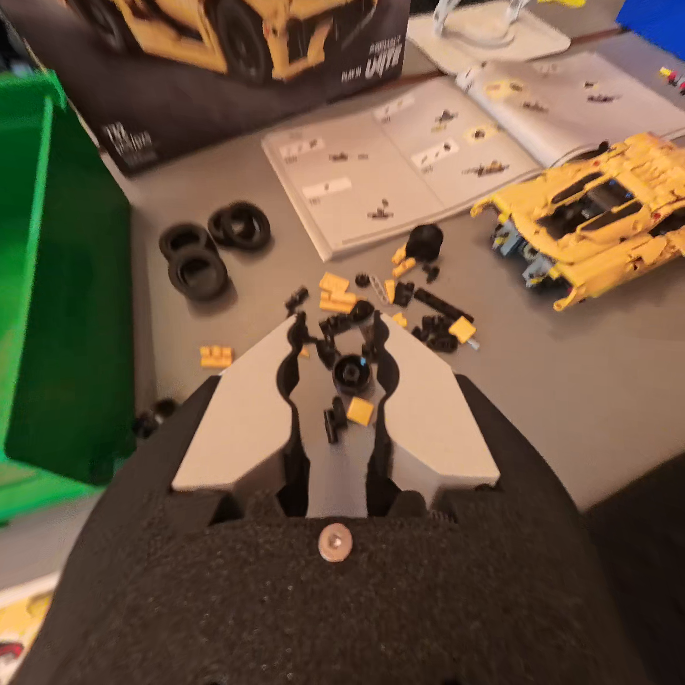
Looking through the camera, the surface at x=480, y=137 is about 32 cm away.
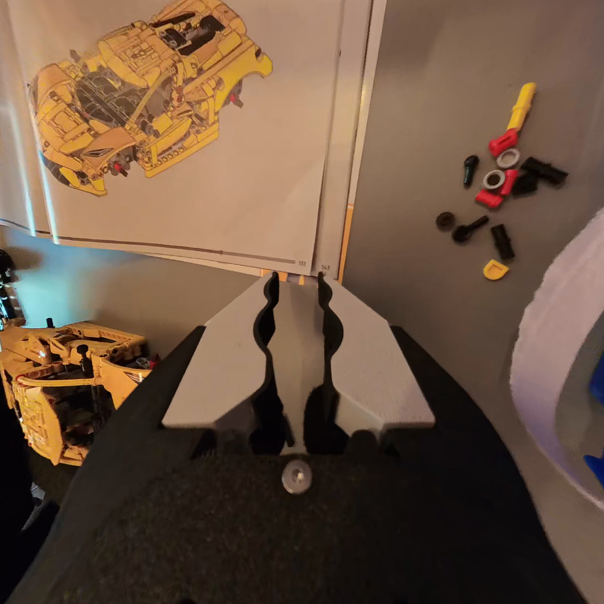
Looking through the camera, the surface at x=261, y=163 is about 16 cm away.
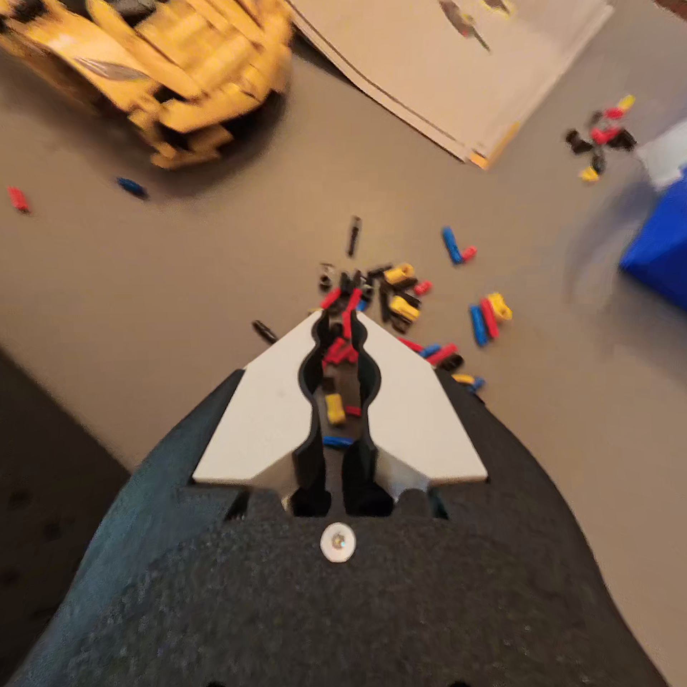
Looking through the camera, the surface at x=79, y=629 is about 4 cm away.
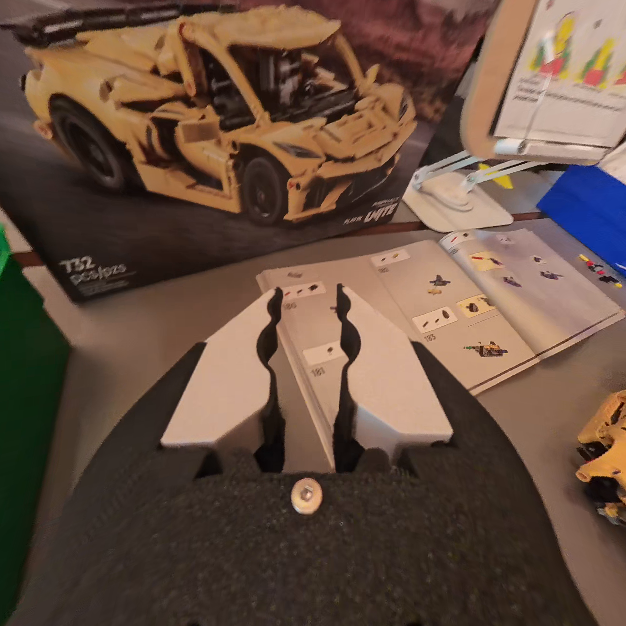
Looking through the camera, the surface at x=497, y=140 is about 30 cm away.
